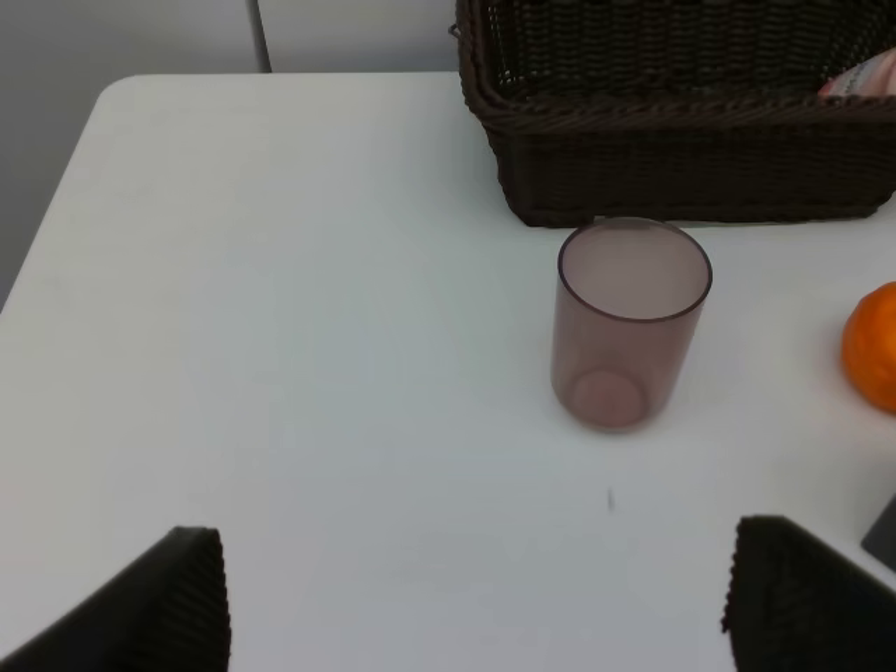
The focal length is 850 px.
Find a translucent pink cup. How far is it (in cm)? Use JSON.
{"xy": [636, 276], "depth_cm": 40.8}
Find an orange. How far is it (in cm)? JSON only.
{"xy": [870, 335], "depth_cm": 43.4}
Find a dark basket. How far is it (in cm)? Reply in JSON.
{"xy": [648, 108], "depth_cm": 45.7}
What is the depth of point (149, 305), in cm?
49.5
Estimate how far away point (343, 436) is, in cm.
43.8
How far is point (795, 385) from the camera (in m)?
0.458
